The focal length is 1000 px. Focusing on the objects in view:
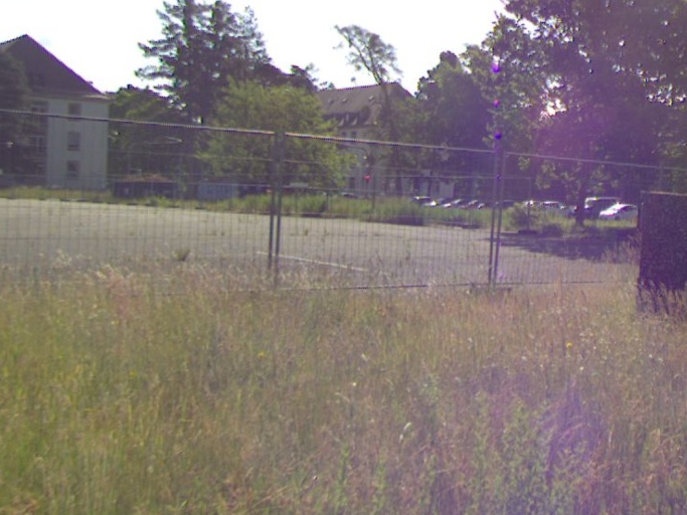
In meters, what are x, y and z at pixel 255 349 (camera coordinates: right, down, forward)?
(-0.52, 0.54, 6.39)

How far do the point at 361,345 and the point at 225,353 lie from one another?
0.85 meters

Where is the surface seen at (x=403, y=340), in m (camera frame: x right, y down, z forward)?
(0.41, 0.51, 6.45)

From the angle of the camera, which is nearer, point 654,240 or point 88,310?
point 88,310

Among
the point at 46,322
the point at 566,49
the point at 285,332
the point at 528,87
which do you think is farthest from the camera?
the point at 528,87

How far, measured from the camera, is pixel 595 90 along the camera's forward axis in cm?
3621

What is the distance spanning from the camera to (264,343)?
657 cm

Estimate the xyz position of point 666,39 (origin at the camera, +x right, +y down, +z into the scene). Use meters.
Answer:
(10.84, -7.04, 32.09)

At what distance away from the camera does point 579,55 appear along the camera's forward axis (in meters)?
33.6

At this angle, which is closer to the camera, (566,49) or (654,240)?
(654,240)

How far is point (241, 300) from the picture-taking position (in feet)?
22.8

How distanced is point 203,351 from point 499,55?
32.1m

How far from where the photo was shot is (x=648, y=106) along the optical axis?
102ft

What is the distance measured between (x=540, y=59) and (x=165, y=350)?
34.7 meters

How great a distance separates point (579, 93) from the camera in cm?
3275

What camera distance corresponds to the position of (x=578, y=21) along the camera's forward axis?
35.8m

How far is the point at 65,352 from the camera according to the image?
6347mm

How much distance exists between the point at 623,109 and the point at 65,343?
28.0 m

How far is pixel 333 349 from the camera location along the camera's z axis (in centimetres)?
648

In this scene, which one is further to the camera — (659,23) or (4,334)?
(659,23)

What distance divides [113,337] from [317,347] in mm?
1197

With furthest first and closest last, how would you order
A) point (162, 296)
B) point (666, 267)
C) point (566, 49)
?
point (566, 49) > point (666, 267) > point (162, 296)

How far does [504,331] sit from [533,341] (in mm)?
811
